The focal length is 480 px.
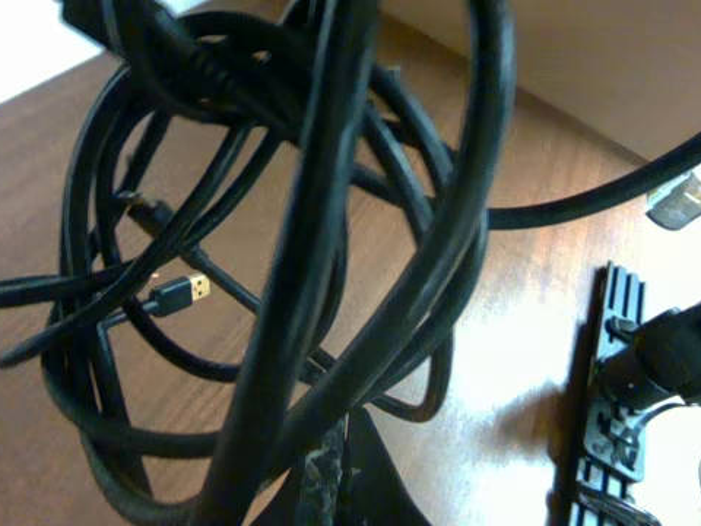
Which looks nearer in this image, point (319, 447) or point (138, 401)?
point (319, 447)

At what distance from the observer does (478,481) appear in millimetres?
452

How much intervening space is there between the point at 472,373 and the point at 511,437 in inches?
2.97

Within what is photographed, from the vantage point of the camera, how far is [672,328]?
42.9 centimetres

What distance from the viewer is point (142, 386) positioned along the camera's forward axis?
419 mm

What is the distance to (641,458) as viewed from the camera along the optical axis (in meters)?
0.485

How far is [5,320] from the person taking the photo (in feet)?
1.370

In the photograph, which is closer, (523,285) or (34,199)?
(34,199)

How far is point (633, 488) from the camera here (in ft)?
1.618

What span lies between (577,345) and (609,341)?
0.119ft

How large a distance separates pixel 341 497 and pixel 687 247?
9.039 ft

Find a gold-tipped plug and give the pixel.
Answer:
(184, 292)

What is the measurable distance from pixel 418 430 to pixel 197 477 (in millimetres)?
207

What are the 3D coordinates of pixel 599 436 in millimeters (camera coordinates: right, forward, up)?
(259, 486, -180)

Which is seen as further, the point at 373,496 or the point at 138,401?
the point at 138,401

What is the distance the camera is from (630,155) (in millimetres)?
881

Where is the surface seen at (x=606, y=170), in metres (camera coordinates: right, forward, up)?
(0.453, 0.829, 0.164)

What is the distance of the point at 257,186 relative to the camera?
585 mm
